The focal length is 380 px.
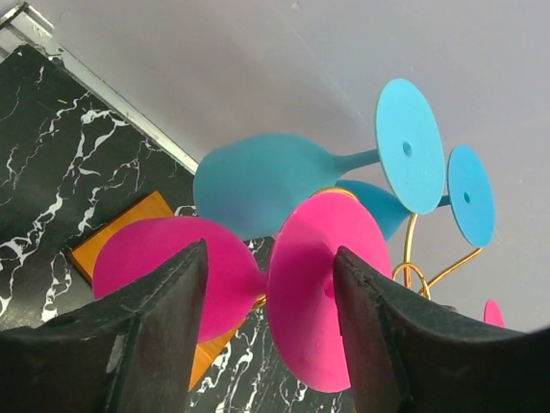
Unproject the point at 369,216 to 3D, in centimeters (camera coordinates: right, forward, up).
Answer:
(4.2, 16.8, -0.4)

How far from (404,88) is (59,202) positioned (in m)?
0.357

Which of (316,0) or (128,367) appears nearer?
(128,367)

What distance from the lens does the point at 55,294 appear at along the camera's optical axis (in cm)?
37.8

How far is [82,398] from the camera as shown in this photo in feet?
0.191

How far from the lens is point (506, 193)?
42.0 cm

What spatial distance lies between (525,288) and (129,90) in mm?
631

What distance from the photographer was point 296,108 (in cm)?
40.1

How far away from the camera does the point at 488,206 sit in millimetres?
287

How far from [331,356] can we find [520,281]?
1.801 ft

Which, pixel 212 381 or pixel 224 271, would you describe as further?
pixel 212 381

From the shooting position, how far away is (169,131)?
0.488 metres

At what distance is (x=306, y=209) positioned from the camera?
0.468 ft

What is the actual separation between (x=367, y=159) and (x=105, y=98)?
0.357 m

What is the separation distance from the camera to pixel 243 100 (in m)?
0.413

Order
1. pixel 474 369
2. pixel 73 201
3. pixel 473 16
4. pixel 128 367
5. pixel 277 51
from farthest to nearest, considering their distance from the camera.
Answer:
pixel 73 201 > pixel 277 51 > pixel 473 16 > pixel 128 367 > pixel 474 369

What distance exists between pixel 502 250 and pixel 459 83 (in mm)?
292

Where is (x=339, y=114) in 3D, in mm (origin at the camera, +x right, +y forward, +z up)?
(67, 392, 96)

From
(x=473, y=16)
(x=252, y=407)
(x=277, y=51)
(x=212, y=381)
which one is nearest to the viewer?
(x=473, y=16)

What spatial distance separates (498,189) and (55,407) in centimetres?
46.4

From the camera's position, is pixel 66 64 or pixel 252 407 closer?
pixel 66 64

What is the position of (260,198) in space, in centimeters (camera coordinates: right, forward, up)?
(-1.0, 26.1, 0.5)

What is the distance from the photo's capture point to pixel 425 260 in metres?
0.591
